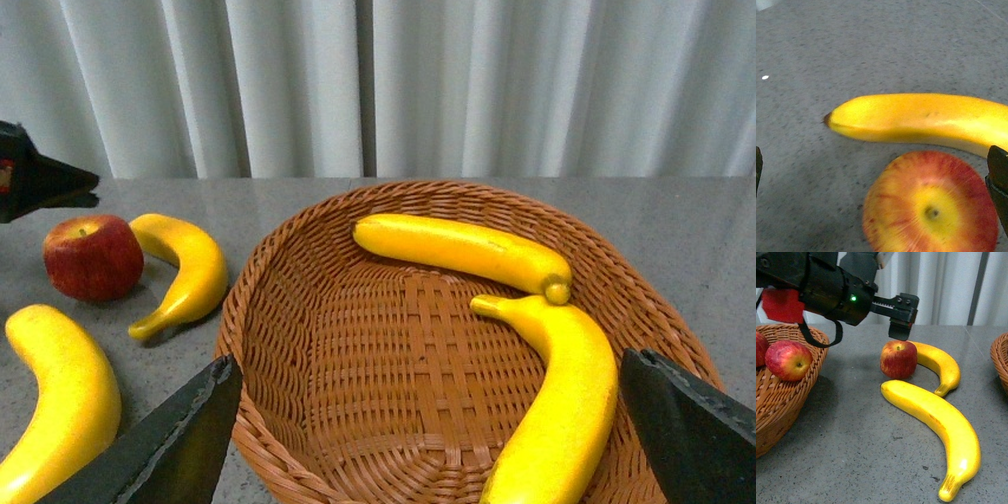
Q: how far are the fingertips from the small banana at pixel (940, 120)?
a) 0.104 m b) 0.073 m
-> a
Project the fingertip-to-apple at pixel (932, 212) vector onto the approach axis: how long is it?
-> 0.005 m
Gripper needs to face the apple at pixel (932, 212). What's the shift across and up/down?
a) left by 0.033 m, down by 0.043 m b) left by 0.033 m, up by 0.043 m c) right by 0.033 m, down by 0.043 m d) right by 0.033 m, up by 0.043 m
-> c
